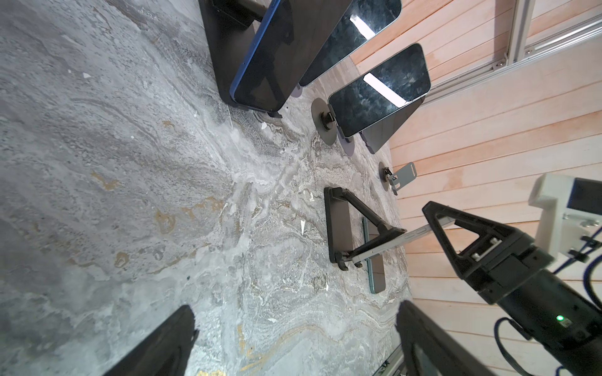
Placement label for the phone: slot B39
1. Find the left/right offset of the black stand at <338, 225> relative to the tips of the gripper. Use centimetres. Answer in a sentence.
Relative to the jaws, the side-to-side position of the black stand at <338, 225> is 7 centimeters right.
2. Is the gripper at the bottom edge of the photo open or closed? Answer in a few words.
It is open
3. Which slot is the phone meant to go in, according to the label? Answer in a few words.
Slot B39
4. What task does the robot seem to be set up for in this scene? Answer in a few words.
Handling phones and their stands
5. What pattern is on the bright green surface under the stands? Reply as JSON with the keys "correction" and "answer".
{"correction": "The surface is grey, not bright green", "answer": "a marble-like pattern with veins"}
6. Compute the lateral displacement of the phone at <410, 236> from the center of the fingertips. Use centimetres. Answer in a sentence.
I need to move sideways to line up with the phone at <410, 236>, and the move is 16 centimeters right.
